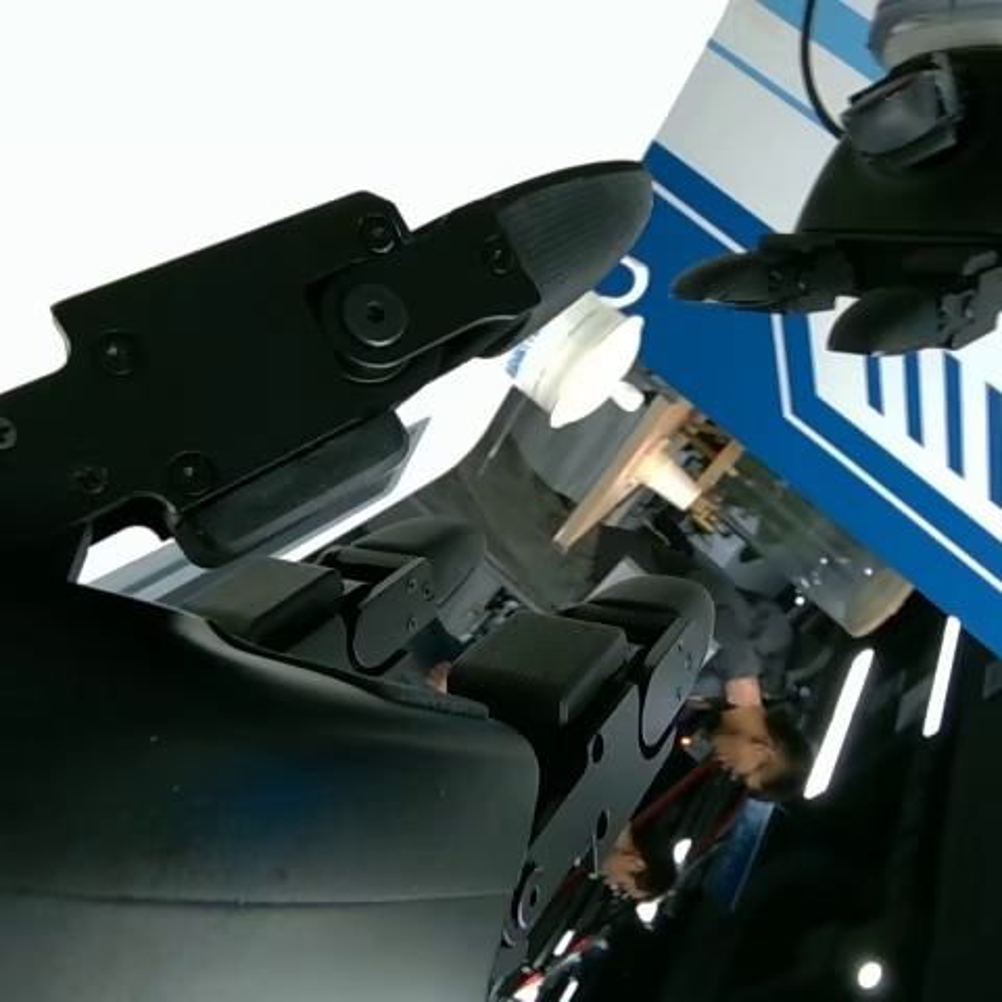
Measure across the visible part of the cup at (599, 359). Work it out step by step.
Real size ≈ 8.7 cm
Edges: (539, 405), (641, 328)
Size in pixels = √((641 − 539)² + (405 − 328)²) = 128 px
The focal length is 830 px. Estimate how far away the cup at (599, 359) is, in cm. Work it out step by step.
Depth = focal length × real size ÷ size in pixels = 830 × 8.7 ÷ 128 = 56.4 cm
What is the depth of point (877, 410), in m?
1.113
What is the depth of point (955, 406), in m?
1.059
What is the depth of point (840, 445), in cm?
115.9
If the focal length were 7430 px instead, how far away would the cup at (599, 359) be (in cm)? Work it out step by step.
Depth = focal length × real size ÷ size in pixels = 7430 × 8.7 ÷ 128 = 505.0 cm
